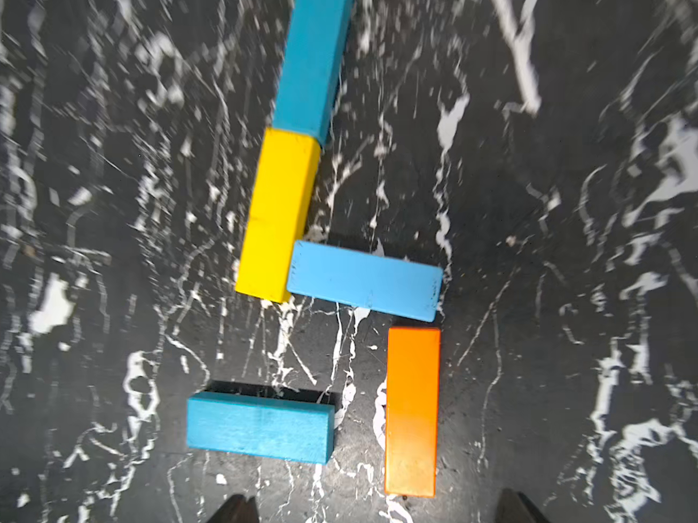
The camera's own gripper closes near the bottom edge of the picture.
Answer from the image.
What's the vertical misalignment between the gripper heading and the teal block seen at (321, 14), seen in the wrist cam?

The up/down move of the end effector in its own frame that lines it up with the teal block seen at (321, 14) is 13 cm up.

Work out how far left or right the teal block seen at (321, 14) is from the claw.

Relative to the jaws, the side-to-side position of the teal block seen at (321, 14) is 3 cm to the left.

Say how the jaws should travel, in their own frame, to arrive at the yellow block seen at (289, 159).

Measured from the fingertips in the gripper frame, the yellow block seen at (289, 159) lies 5 cm to the left, 7 cm up and 15 cm forward.

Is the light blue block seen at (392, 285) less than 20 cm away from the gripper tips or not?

Yes.

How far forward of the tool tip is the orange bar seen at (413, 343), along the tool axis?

Only counting the approach direction, the orange bar is forward of the fingertip plane by 11 cm.

